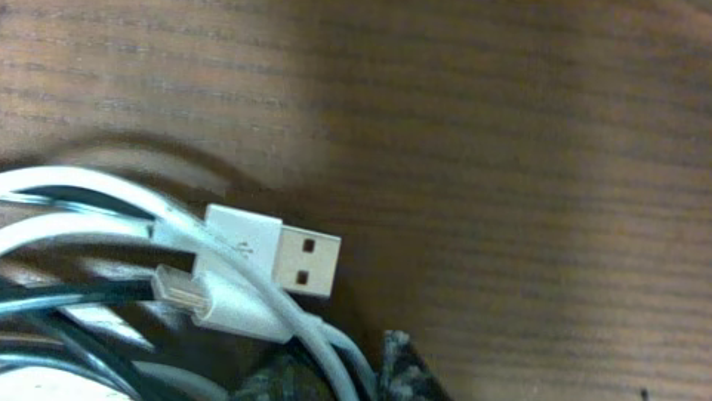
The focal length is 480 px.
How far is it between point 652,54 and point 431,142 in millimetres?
51

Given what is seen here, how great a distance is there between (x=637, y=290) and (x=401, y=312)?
52 millimetres

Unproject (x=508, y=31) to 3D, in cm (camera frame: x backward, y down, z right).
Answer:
(-10.1, -3.5, 3.1)

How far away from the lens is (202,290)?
8.9 cm

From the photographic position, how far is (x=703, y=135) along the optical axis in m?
0.108

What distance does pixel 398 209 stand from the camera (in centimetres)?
9.9

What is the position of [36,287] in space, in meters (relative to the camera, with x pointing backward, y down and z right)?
(-0.087, 0.017, -0.061)

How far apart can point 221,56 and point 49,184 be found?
0.132 ft

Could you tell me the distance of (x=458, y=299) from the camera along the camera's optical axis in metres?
0.101

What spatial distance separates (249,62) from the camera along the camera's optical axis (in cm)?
9.5

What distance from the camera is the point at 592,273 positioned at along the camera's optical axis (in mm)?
105

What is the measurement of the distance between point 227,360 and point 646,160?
0.097 m

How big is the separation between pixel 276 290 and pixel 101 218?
0.036 m

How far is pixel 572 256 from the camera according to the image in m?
0.104

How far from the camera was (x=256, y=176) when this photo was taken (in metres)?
0.095

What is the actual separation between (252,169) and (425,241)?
0.038 meters

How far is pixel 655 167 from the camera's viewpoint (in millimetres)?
106

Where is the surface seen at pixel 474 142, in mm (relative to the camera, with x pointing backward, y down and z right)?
(-101, -12, 24)
